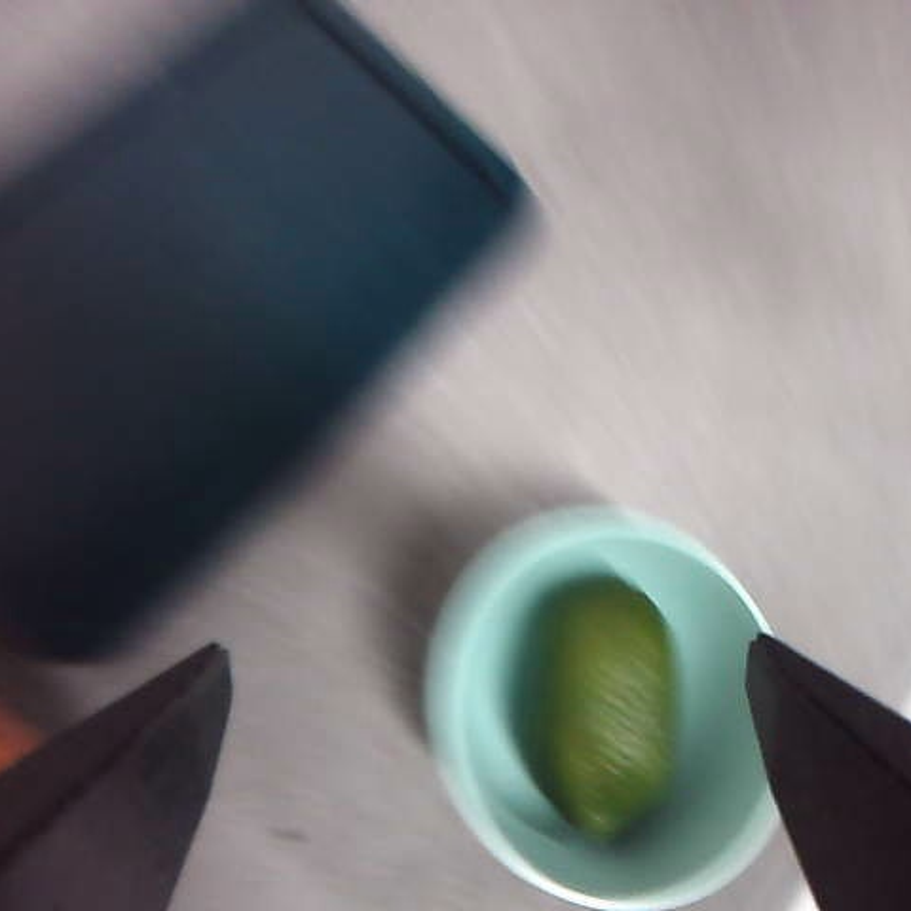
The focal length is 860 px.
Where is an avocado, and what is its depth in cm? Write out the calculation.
Location: (600, 705)
Edge pixels: (588, 833), (620, 580)
Span in pixels = sqrt((620 - 588)^2 + (833 - 580)^2) = 255 px
Physical span: about 8.6 cm
Depth = focal length * physical span / span in pixels = 860 * 8.6 / 255 = 29.0 cm
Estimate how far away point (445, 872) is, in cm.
31.3
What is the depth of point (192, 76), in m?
0.365
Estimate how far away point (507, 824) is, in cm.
28.4
